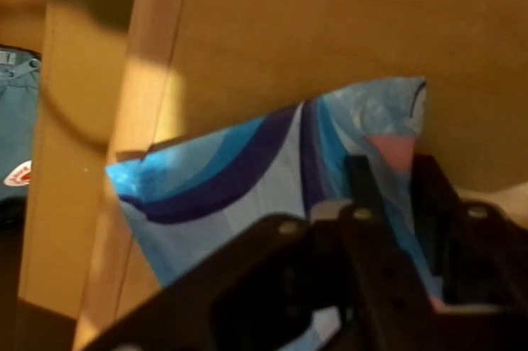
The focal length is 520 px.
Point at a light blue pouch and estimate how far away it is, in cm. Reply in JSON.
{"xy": [259, 169], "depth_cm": 17.3}
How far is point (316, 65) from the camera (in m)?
0.171
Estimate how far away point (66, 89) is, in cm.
29.6
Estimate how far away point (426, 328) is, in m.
0.081
